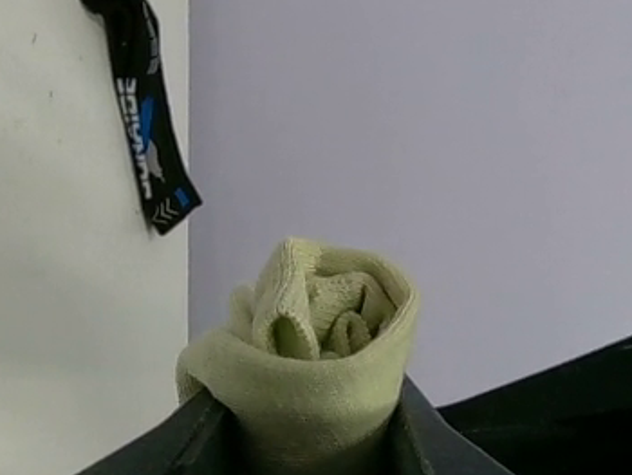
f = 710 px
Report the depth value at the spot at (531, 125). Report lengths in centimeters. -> 73.0 cm.
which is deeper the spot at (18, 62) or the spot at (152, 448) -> The spot at (18, 62).
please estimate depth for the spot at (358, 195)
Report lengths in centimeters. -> 74.6 cm.
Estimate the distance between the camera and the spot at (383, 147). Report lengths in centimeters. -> 75.4 cm.
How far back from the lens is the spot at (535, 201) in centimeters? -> 71.0 cm.
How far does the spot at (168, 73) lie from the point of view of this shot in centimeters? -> 70.8 cm.
